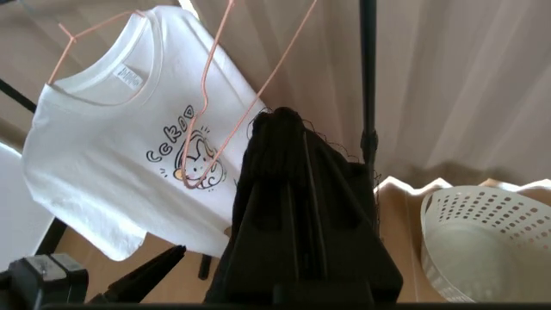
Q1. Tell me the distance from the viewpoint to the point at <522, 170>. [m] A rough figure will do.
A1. 1.06 metres

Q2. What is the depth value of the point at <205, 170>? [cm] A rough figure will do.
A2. 74 centimetres

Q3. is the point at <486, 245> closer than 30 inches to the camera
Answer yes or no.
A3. No

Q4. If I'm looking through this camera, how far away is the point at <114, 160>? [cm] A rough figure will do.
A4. 55 centimetres

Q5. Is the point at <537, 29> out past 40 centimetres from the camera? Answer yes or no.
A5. Yes

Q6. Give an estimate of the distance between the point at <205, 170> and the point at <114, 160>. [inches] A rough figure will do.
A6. 9 inches

